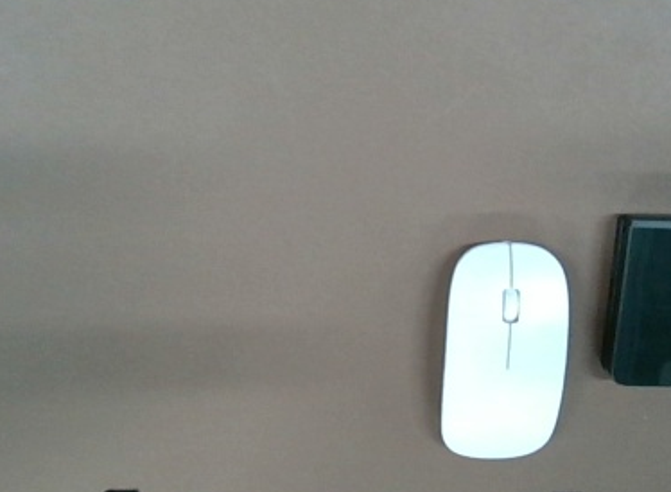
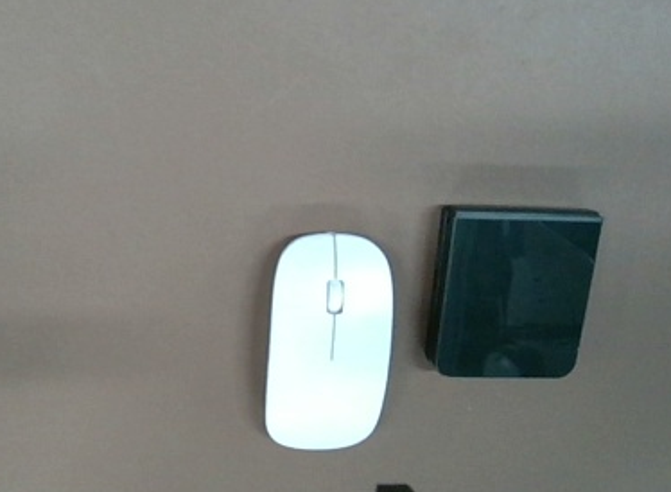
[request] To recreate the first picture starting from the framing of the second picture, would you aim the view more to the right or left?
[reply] left
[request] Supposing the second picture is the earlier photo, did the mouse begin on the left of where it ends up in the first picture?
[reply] yes
